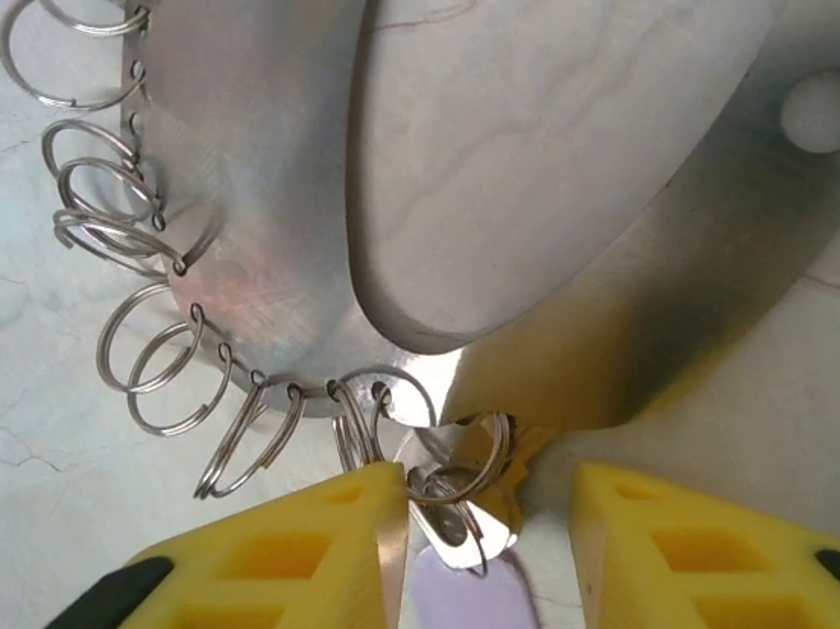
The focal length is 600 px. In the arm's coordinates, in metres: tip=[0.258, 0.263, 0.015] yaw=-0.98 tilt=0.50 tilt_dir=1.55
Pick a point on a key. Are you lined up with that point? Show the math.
Key: at (464, 587)
Spot straight below the gripper: (498, 479)
Gap right in the picture: about -0.008 m
Gap up in the picture: about -0.024 m
Picture right, in the arm's axes = (cos(yaw), sin(yaw)) = (cos(-0.98), sin(-0.98)) = (0.557, -0.830)
Picture up, in the arm's axes = (-sin(yaw), cos(yaw)) = (0.830, 0.557)
Move = gap right * picture right + gap up * picture up = -0.008 * (0.557, -0.830) + (-0.024) * (0.830, 0.557) = (-0.024, -0.007) m
Goal = tip + move = (0.258, 0.263) + (-0.024, -0.007) = (0.234, 0.256) m
Length of the move = sqrt((-0.024)^2 + (-0.007)^2) = 0.025 m
Lined up (within 0.02 m)? 0.025 >= 0.02, so no
